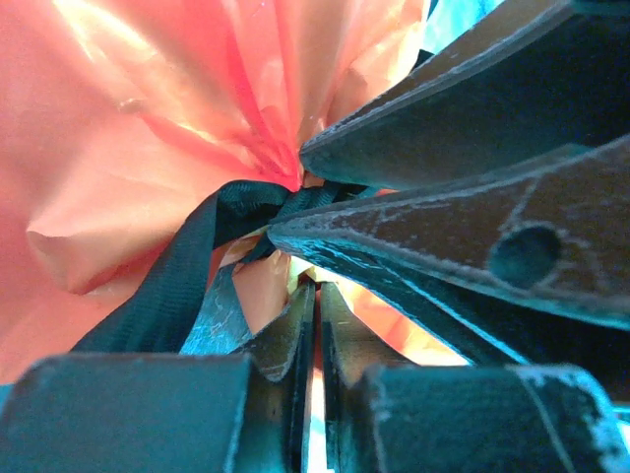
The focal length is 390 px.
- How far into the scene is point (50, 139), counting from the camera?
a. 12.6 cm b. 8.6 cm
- b
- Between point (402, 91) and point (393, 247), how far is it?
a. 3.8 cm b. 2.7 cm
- a
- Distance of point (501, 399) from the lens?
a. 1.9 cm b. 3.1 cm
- b
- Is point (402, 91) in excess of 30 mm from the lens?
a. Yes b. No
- a
